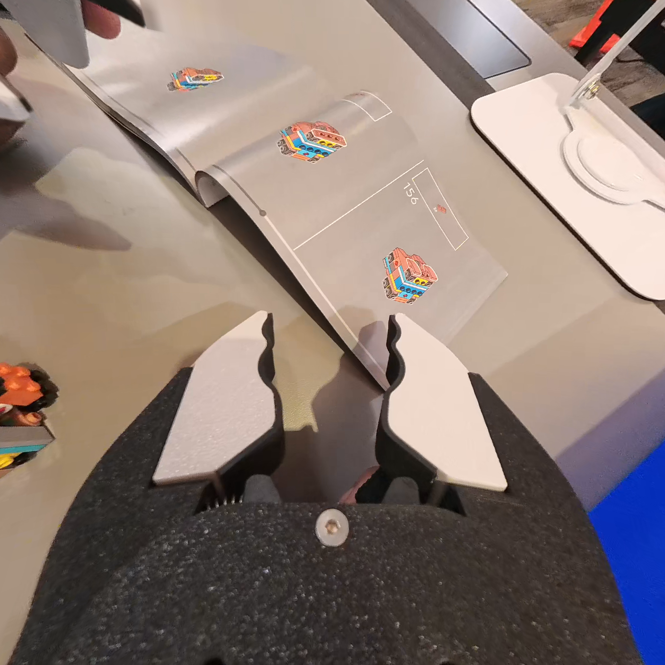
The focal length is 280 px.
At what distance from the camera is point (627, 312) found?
20.6cm

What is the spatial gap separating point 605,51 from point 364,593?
10.988 feet

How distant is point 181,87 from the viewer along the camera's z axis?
19.0cm

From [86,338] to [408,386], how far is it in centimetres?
15.7

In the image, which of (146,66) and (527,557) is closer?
(527,557)

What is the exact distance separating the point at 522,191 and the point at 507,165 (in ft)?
0.092

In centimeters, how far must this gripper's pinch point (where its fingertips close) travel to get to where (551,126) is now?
29.6

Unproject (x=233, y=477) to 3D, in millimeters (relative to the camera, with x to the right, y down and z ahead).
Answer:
(-23, 34, 65)

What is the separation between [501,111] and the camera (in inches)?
9.98

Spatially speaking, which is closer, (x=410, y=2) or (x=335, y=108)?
(x=335, y=108)

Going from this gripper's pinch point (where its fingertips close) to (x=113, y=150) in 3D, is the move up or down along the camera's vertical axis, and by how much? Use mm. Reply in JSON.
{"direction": "up", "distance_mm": 107}

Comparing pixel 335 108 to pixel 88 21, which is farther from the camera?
pixel 335 108

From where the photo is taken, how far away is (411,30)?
278mm

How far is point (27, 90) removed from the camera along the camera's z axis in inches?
7.11

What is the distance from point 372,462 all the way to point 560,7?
12.921 ft

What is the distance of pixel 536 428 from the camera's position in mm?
165

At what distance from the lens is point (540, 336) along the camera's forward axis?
187mm

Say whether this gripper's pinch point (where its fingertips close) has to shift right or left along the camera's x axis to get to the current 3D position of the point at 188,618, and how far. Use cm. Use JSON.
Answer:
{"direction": "left", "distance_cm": 2.0}

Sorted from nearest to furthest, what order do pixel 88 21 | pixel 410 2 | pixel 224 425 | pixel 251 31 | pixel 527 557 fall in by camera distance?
1. pixel 527 557
2. pixel 224 425
3. pixel 88 21
4. pixel 251 31
5. pixel 410 2

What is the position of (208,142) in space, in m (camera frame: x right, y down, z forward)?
(-0.075, -0.115, 0.169)

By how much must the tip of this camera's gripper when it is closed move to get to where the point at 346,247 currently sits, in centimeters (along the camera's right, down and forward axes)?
(0.8, -3.9, 1.1)

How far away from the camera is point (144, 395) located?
13.7cm

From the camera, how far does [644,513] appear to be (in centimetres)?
13.3

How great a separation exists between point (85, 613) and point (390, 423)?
0.212 feet

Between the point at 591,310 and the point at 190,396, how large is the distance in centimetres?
26.1

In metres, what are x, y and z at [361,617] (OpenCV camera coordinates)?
(0.004, 0.041, 0.041)

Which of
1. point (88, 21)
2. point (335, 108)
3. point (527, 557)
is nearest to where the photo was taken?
point (527, 557)
